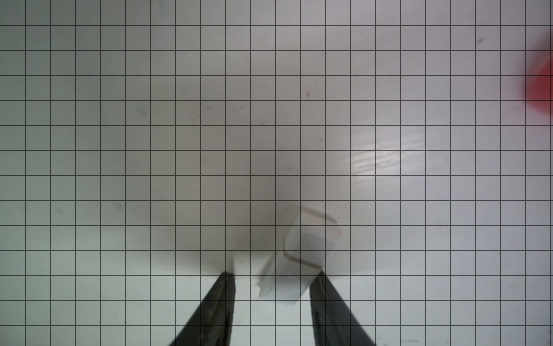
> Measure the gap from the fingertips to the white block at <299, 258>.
around 22mm
